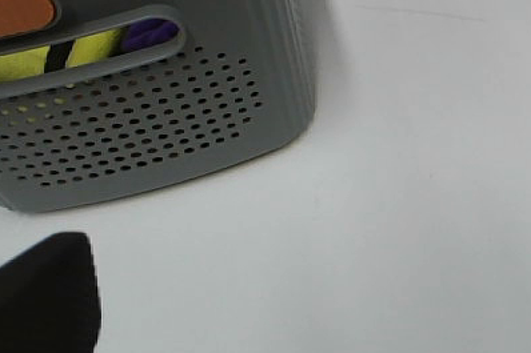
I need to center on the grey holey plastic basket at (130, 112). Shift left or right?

Left

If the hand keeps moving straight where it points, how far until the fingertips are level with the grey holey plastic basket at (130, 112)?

9.6 inches

